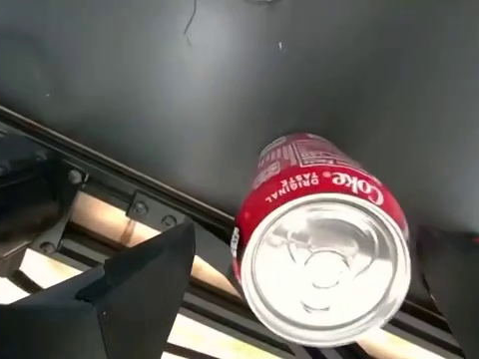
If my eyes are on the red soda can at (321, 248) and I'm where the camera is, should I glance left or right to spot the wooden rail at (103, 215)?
left
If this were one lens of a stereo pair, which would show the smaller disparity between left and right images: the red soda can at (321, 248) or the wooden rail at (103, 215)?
the wooden rail
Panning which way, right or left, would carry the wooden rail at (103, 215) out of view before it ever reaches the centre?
right
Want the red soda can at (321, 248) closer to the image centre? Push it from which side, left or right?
right
